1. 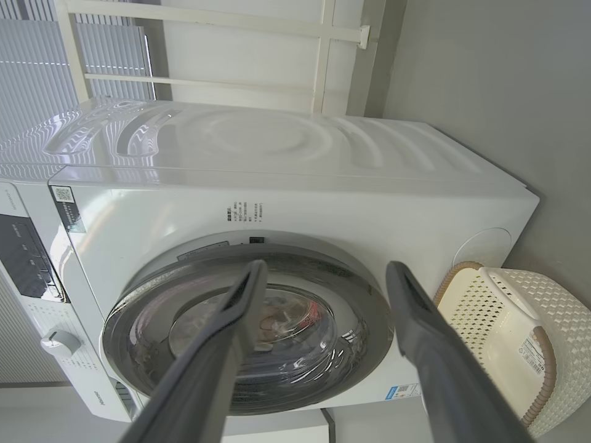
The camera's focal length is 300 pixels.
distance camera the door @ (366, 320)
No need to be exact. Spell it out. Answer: Four hundred fifty-eight millimetres
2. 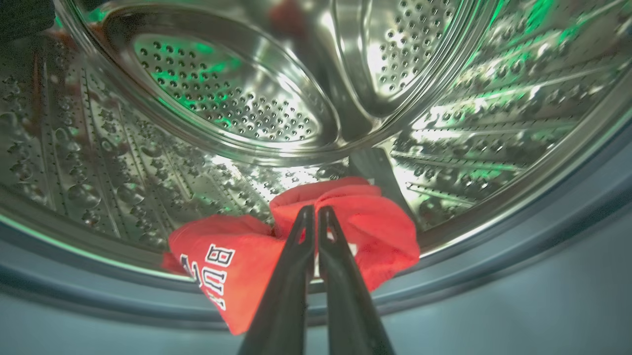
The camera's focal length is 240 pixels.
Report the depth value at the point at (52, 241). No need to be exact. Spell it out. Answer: One hundred thirty-eight millimetres
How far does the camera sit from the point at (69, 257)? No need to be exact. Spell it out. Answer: One hundred forty millimetres
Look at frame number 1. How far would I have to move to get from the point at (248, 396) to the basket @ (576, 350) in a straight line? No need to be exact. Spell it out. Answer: Five hundred forty-four millimetres
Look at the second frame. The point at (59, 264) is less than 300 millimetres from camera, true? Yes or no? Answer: Yes
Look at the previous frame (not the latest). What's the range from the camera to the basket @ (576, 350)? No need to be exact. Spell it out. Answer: Three hundred six millimetres
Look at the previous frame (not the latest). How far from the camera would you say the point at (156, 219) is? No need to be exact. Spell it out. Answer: Three hundred seventy-eight millimetres
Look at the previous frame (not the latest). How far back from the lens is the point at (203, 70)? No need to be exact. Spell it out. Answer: One thousand sixty-three millimetres
